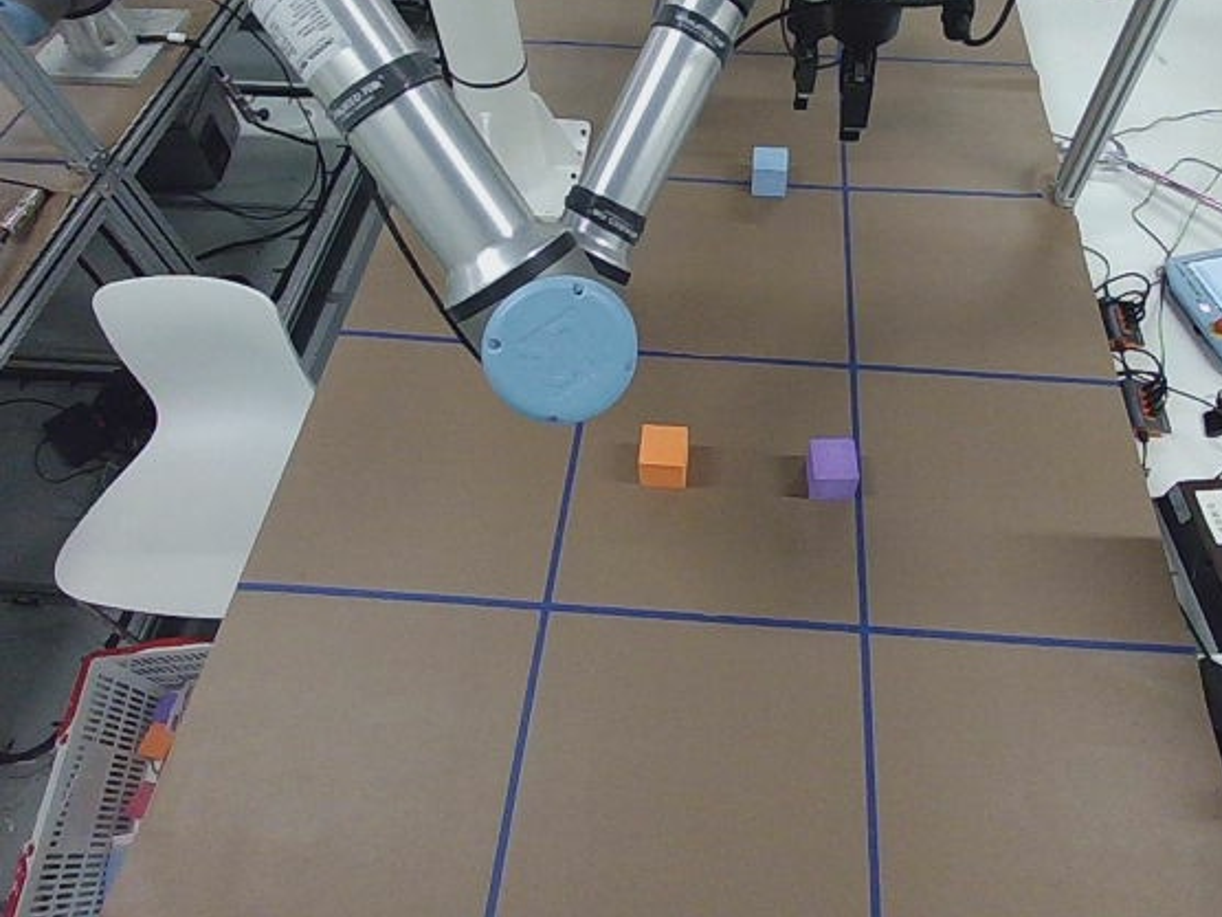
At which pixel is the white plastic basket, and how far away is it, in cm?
(124, 706), 166.0 cm
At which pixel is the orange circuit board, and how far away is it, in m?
(1146, 399), 1.276 m
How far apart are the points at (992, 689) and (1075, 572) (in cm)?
19.9
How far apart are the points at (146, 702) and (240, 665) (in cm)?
98.5
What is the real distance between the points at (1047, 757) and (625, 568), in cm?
53.8
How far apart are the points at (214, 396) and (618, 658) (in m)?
1.12
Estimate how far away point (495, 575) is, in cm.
104.3
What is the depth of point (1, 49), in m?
1.32
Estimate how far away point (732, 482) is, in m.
1.12
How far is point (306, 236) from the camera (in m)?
2.35
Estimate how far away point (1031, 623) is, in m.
1.01
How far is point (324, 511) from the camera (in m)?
1.09
